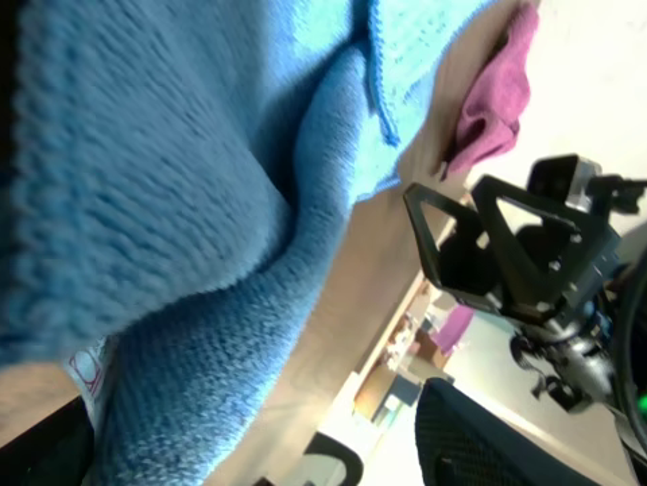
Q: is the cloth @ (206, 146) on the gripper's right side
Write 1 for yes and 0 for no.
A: 0
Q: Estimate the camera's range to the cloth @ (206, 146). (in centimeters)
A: 7.8
